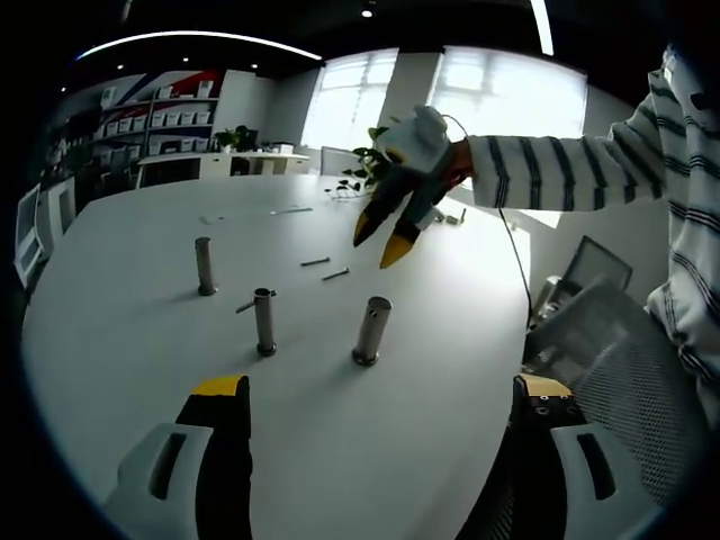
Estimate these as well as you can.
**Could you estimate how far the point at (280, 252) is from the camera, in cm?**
roughly 35.9 cm

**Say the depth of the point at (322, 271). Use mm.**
roughly 338 mm

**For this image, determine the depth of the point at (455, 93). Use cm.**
roughly 201.0 cm

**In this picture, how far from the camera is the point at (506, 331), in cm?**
roughly 31.4 cm

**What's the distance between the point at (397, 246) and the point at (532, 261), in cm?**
roughly 232.9 cm

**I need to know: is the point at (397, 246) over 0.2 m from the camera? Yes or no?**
yes

